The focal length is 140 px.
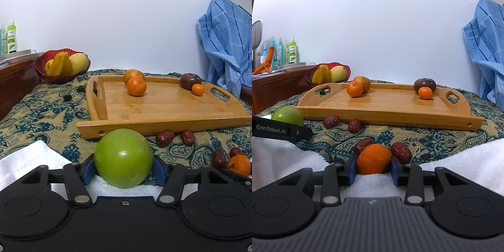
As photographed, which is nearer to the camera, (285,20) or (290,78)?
(290,78)

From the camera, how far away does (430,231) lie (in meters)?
0.038

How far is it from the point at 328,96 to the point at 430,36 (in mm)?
669

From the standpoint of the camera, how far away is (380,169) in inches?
4.72

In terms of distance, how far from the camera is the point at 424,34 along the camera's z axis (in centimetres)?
66.3

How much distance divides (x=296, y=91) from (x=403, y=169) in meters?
0.682

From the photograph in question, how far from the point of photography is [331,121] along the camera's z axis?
9.07 inches

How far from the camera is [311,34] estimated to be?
741 millimetres

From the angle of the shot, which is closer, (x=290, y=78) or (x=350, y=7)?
(x=290, y=78)

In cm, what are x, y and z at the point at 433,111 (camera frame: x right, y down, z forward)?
(11.3, -2.9, 27.7)

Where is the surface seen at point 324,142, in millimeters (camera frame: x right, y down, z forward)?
(-77, 24, 199)

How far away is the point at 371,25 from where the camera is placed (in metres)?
0.685

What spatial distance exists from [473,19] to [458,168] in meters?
0.905

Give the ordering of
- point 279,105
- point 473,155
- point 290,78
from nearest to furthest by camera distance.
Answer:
1. point 473,155
2. point 279,105
3. point 290,78

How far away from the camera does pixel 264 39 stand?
770 mm

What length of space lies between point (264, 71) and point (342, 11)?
578 mm

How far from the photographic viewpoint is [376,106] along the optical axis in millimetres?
305

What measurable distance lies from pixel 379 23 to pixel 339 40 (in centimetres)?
25.9

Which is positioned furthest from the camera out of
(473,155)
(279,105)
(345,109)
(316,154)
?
(279,105)

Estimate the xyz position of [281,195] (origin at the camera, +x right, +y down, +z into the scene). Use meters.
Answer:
(-0.045, 0.033, 0.051)

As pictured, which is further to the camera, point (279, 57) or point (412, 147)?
point (279, 57)

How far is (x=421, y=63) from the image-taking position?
735 millimetres

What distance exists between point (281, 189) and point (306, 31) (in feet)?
3.437
